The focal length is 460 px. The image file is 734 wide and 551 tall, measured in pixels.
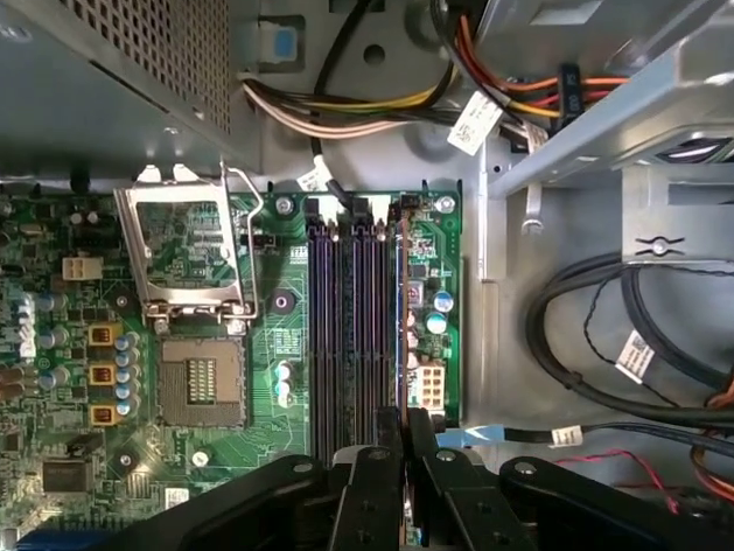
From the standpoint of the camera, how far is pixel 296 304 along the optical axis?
210 mm

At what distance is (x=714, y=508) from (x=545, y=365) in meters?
0.086

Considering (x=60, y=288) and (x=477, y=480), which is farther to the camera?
(x=60, y=288)

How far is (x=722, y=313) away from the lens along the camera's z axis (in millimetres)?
210

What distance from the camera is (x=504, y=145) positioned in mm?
206

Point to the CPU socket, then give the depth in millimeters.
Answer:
(201,372), 211 millimeters

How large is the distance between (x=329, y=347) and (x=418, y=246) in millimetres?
59

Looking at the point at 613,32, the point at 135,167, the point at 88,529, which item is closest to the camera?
the point at 613,32

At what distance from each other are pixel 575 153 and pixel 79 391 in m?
0.229

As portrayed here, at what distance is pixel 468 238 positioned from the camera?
214mm

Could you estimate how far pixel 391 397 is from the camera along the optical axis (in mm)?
204

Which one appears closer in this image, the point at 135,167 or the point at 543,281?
the point at 135,167

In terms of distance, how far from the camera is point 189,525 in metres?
0.081

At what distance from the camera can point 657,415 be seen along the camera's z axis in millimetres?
190

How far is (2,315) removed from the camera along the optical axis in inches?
8.51

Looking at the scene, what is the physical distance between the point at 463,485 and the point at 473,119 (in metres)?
0.133

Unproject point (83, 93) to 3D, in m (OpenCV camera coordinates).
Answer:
(-0.069, -0.044, 0.111)

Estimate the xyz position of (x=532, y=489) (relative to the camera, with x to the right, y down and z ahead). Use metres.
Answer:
(0.036, 0.046, 0.098)
